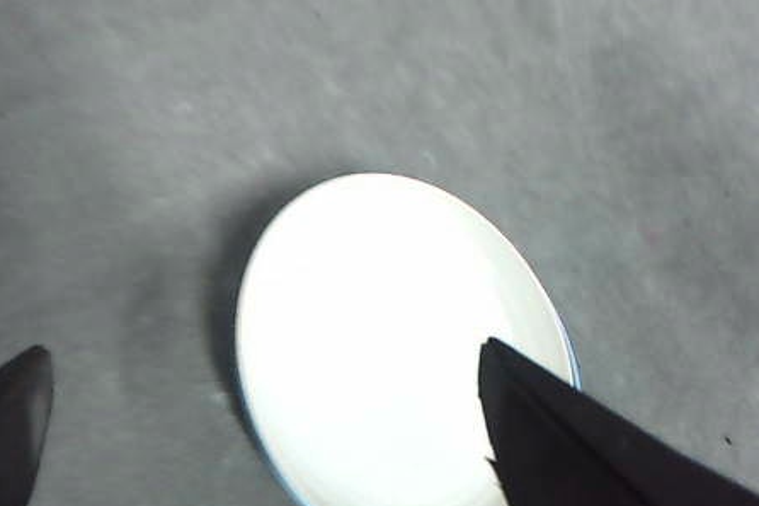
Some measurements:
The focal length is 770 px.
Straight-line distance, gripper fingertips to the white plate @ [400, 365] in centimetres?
33.1
